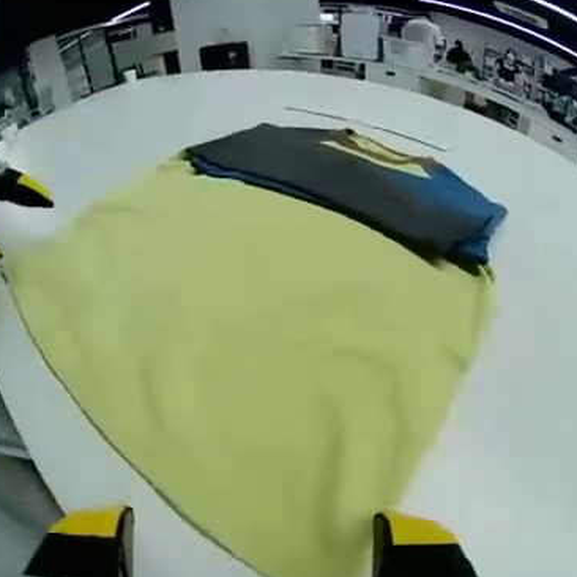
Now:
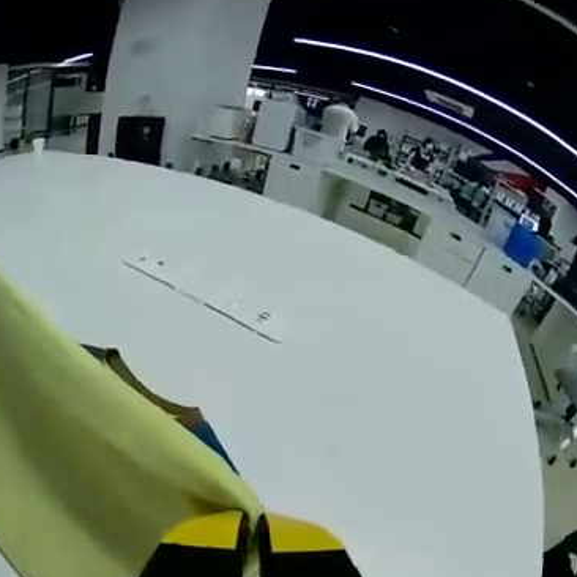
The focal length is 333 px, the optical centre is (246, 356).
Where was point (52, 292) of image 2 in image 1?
[229, 123]
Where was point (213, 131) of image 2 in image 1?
[299, 48]
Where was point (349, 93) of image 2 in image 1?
[419, 11]
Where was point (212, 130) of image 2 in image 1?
[297, 47]
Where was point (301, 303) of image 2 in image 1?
[449, 135]
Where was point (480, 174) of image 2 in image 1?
[568, 88]
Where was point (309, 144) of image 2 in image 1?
[399, 51]
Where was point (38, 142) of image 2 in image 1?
[129, 74]
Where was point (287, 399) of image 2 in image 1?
[468, 177]
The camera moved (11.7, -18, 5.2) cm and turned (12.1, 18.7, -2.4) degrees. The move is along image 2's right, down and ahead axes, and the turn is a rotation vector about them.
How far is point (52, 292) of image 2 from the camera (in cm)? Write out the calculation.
Same point in image 1: (229, 123)
Lens distortion: too large to triangulate
Depth by eye ≈ 41.1 cm
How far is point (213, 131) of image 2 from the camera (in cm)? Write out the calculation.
Same point in image 1: (299, 48)
Lens distortion: too large to triangulate
Depth by eye ≈ 216.7 cm
